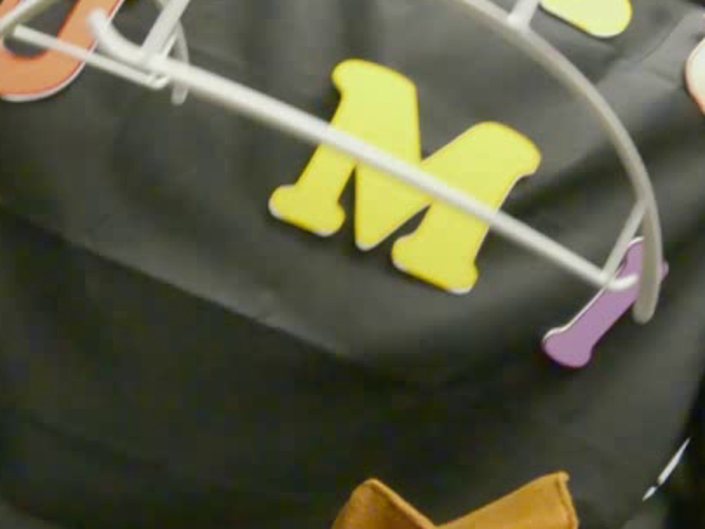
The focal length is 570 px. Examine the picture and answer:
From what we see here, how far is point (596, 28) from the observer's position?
0.805m

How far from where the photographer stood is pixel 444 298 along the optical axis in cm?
85.3

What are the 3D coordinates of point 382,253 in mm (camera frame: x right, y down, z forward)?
(45, -20, 835)

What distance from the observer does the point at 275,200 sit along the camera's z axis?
0.801 meters

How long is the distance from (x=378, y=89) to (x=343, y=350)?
0.449 m

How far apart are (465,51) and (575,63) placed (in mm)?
192

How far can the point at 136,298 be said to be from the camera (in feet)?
2.654

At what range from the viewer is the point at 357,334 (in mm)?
850

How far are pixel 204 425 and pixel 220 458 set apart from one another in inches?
2.98

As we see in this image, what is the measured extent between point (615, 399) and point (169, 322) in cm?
77.7

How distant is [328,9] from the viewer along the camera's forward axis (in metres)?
0.764

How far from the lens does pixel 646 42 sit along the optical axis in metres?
0.822

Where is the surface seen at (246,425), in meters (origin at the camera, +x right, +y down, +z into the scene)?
(-0.172, 0.298, 0.863)

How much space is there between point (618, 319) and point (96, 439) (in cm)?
93.5

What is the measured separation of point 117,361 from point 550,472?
777 millimetres

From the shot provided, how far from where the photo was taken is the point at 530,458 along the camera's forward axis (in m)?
0.885

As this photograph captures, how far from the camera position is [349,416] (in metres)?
0.875

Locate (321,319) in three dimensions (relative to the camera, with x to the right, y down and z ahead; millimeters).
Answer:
(-47, 94, 842)
